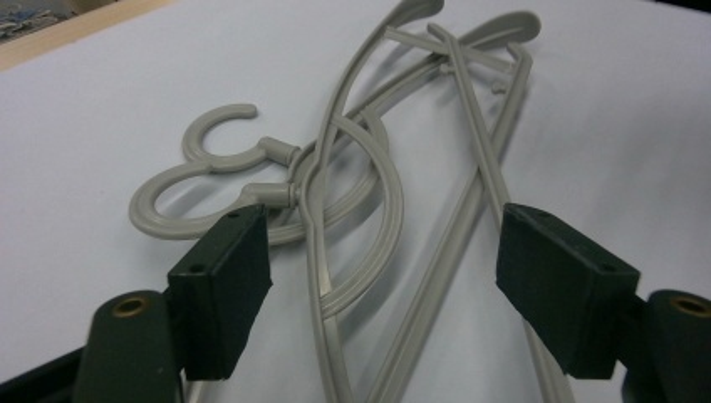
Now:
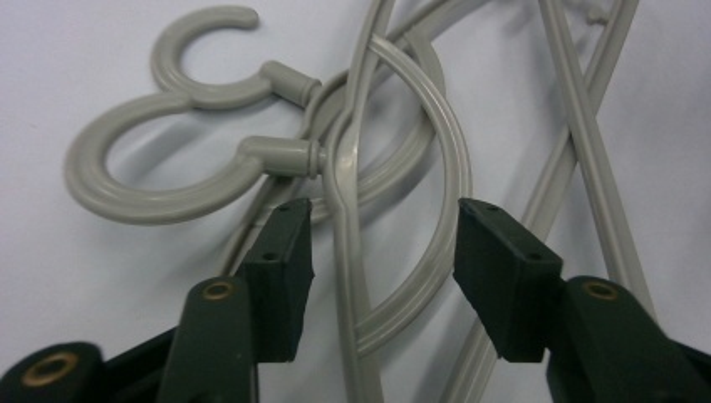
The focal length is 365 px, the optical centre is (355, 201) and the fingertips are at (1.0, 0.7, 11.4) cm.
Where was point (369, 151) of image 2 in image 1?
[336, 193]
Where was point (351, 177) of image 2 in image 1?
[319, 206]
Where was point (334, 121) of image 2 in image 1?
[307, 170]
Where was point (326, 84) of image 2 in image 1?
[303, 149]
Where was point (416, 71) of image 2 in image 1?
[365, 135]
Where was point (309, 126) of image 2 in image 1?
[291, 177]
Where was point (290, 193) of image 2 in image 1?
[279, 222]
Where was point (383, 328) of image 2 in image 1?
[344, 295]
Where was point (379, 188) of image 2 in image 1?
[340, 214]
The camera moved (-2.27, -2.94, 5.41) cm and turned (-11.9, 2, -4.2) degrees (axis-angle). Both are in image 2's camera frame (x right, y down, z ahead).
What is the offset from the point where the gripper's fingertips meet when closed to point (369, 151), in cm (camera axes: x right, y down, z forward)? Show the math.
Match in image 1: (336, 193)
Lens distortion: small
Without the rotation = (336, 193) rotated by (11.9, -2, 4.2) degrees = (326, 114)
Shift in x = 326 - 369 = -43 px
Pixels from centre = 326 - 355 = -29 px
Depth = (focal length × move right - pixels from centre × move ahead) / shift = (365 × (-2.27) - (-29) × 5.41) / (-43) = (-828.55 - (-156.89)) / (-43) = -671.66 / (-43) = 15.6 cm
Right of the camera = (x - centre x) × depth / focal length = (369 - 355) × 15.6 / 365 = 0.6 cm
Down from the camera = (y - centre y) × depth / focal length = (151 - 201) × 15.6 / 365 = -2.1 cm
From the fingertips = (right, down, depth) - fingertips = (0.6, -2.1, 15.6) - (1.0, 0.7, 11.4) = (-0.4, -2.8, 4.2) cm
Between the fingers? no
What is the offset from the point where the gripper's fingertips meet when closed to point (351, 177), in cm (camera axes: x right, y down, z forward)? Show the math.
Match in image 1: (319, 206)
Lens distortion: small
Without the rotation = (319, 206) rotated by (11.9, -2, 4.2) degrees = (308, 126)
Shift in y = 126 - 177 = -51 px
Pixels from centre = 126 - 201 = -75 px
Depth = (focal length × move down - pixels from centre × move ahead) / shift = (365 × (-2.94) - (-75) × 5.41) / (-51) = (-1073.1 - (-405.75)) / (-51) = -667.35 / (-51) = 13.1 cm
Right of the camera = (x - centre x) × depth / focal length = (351 - 355) × 13.1 / 365 = -0.1 cm
Down from the camera = (y - centre y) × depth / focal length = (177 - 201) × 13.1 / 365 = -0.9 cm
From the fingertips = (right, down, depth) - fingertips = (-0.1, -0.9, 13.1) - (1.0, 0.7, 11.4) = (-1.1, -1.6, 1.7) cm
Between the fingers? no
